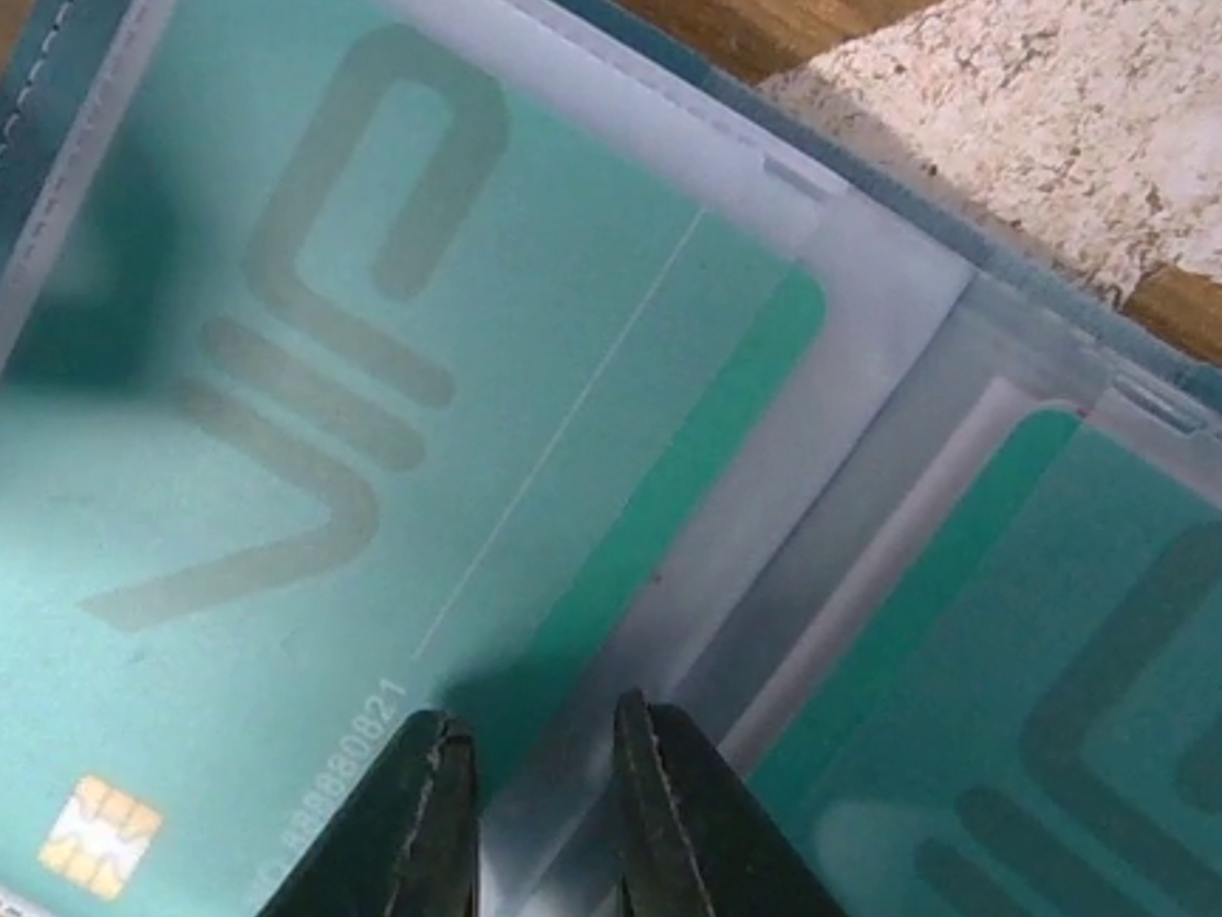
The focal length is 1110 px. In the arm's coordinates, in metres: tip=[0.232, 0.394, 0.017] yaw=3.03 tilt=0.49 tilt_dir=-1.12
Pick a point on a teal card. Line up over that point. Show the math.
Teal card: at (380, 377)
Going straight down, the gripper lands at: (550, 769)
Gap right in the image ≈ -0.011 m
Gap up in the image ≈ 0.034 m
Image right, in the arm's axes = (cos(yaw), sin(yaw)) = (cos(3.03), sin(3.03)) = (-0.994, 0.111)
Image up, in the arm's axes = (-sin(yaw), cos(yaw)) = (-0.111, -0.994)
Move = gap right × image right + gap up × image up = -0.011 × (-0.994, 0.111) + 0.034 × (-0.111, -0.994) = (0.007, -0.035) m
Goal = tip + move = (0.232, 0.394) + (0.007, -0.035) = (0.239, 0.359) m
Length of the move = √(0.007² + (-0.035)²) = 0.036 m
Lined up to begin with (within 0.02 m)? 0.036 ≥ 0.02, so no
